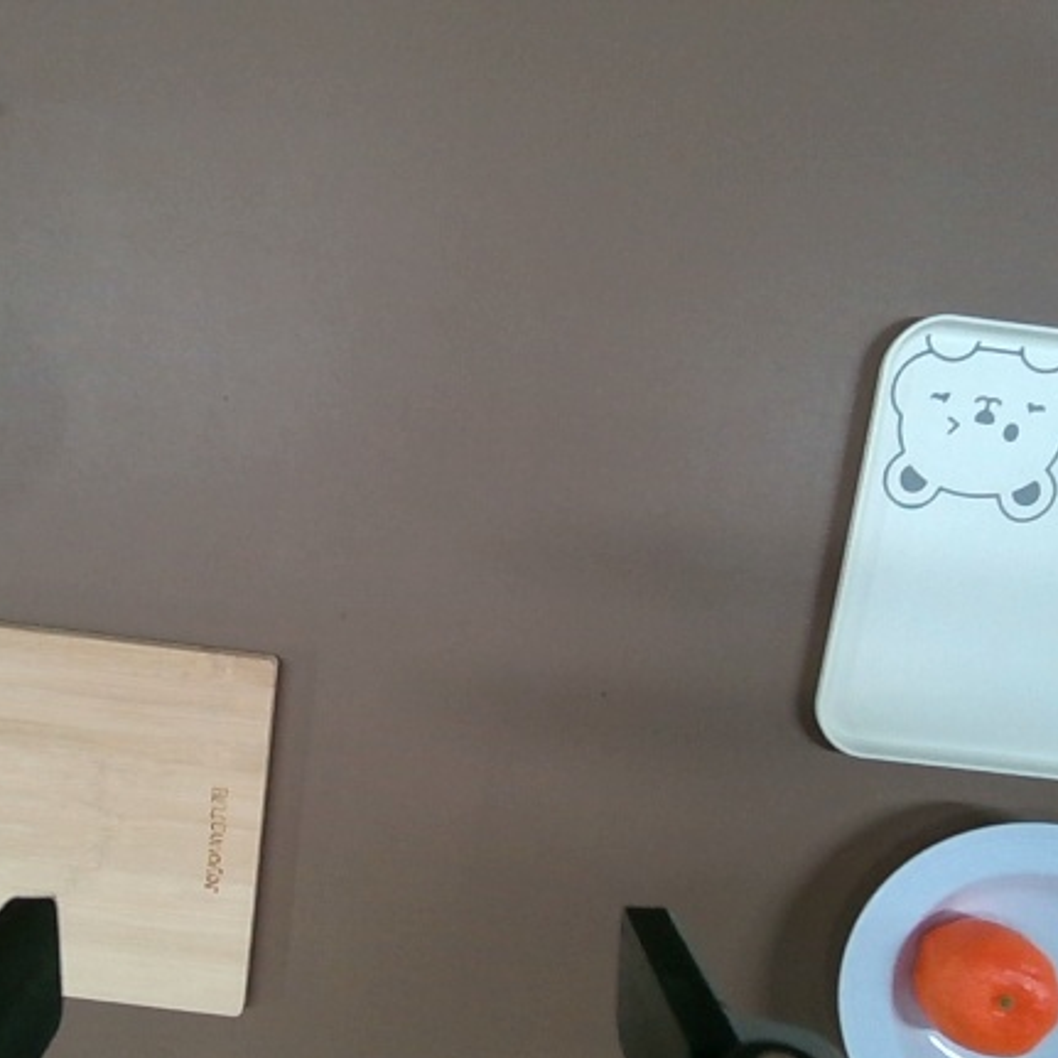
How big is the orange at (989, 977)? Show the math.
Physical span ≈ 7.7 cm
Edge pixels: (938, 1029), (1027, 941)
Span in pixels = sqrt((1027 - 938)^2 + (1029 - 941)^2) = 125 px
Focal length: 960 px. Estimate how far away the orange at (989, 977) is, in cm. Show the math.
Depth = focal length * physical span / span in pixels = 960 * 7.7 / 125 = 59.1 cm
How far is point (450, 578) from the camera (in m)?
0.576
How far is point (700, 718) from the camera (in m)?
0.590
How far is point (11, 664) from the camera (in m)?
0.575
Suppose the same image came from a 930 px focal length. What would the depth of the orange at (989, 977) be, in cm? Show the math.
Depth = focal length * physical span / span in pixels = 930 * 7.7 / 125 = 57.3 cm
